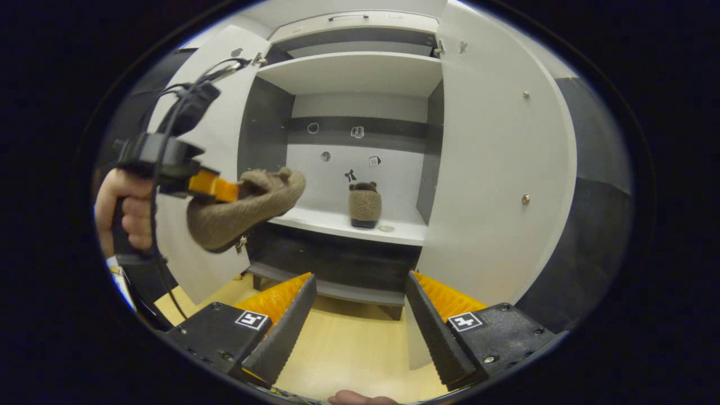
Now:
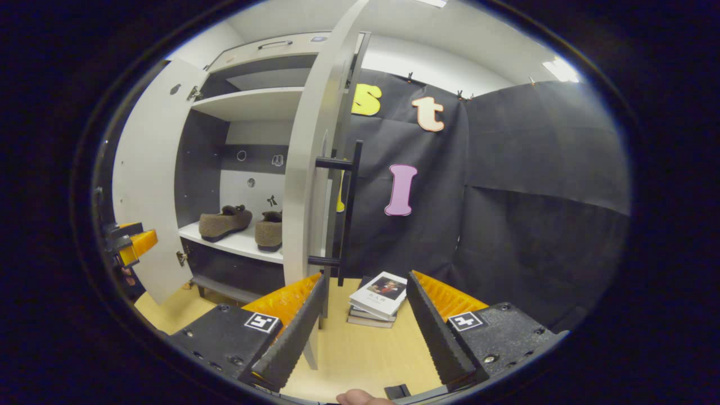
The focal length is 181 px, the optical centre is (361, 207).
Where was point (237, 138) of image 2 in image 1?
[304, 110]
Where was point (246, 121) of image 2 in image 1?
[313, 94]
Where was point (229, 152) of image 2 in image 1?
[297, 126]
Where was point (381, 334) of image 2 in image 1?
hidden
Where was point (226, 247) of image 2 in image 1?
[311, 224]
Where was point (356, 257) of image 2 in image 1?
hidden
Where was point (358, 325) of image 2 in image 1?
hidden
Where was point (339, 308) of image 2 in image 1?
hidden
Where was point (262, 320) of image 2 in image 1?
on the gripper
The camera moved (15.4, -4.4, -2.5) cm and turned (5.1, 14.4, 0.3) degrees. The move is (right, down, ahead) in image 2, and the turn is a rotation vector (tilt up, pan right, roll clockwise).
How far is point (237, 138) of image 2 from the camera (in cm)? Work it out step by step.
Match in image 1: (304, 110)
Lens distortion: too large to triangulate
Depth ~ 57.1 cm
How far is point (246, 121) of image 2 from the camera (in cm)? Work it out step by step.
Match in image 1: (313, 94)
Lens distortion: too large to triangulate
Depth ~ 55.8 cm
